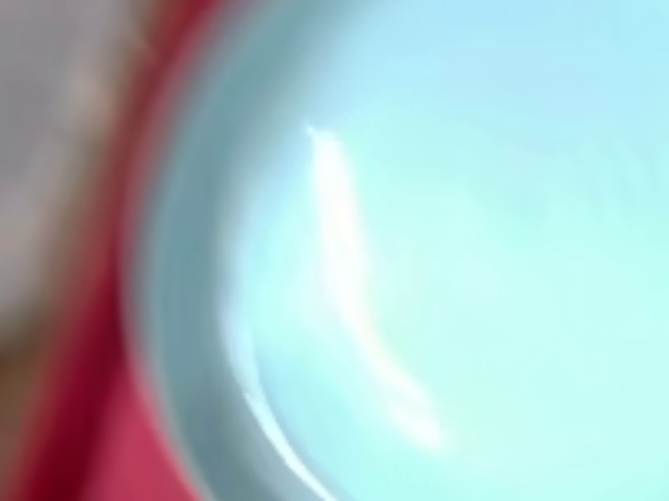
the plate seen at column 539, row 214 ↔ the point at column 450, row 152 distance: 29 millimetres
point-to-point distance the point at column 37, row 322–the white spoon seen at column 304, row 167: not in this picture
